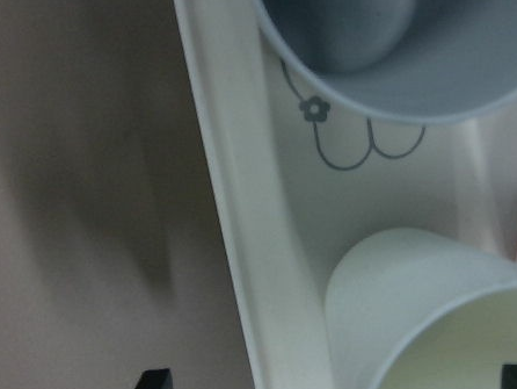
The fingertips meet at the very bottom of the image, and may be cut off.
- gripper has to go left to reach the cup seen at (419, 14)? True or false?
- false
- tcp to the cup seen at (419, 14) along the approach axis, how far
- around 1.2 inches
